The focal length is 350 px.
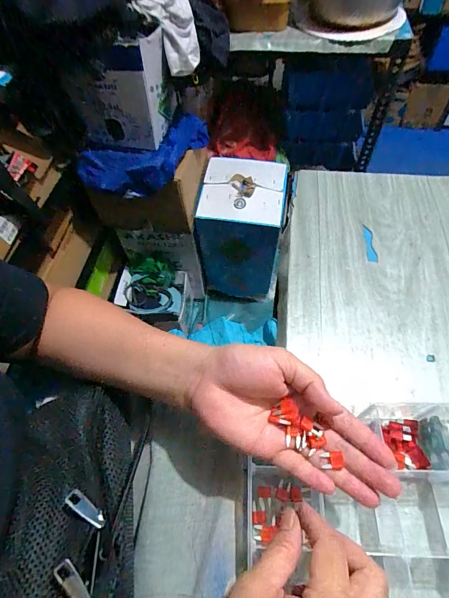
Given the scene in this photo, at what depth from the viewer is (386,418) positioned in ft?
1.128

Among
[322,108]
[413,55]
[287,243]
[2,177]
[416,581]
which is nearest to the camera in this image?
[416,581]

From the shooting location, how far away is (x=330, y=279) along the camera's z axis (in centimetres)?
44.0

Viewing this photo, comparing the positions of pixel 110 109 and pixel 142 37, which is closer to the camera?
pixel 142 37

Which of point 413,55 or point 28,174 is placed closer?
point 28,174

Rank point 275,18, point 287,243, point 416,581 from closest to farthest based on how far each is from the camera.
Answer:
point 416,581 < point 287,243 < point 275,18

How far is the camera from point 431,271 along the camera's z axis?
1.429 ft

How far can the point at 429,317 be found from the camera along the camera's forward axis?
403mm

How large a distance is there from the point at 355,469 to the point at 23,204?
2.251 ft

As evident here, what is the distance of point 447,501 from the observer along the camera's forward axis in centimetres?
30.5

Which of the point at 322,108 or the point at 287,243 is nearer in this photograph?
the point at 287,243

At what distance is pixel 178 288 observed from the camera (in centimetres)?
123.7

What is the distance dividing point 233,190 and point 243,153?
175 mm

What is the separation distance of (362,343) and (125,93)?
690mm

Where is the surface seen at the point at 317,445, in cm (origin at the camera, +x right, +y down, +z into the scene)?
(6.8, 10.7, 25.4)

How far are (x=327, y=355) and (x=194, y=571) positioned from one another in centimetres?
23.3

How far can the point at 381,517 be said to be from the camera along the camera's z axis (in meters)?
0.303

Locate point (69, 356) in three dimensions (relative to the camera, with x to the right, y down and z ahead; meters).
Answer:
(-0.147, 0.055, 0.329)

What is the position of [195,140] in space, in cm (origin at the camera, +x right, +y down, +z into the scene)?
(-7.7, -42.8, 92.8)

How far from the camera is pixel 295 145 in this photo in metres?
1.129

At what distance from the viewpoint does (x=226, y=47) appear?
0.827 m

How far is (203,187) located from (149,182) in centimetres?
21.9

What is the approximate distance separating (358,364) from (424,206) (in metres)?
0.283
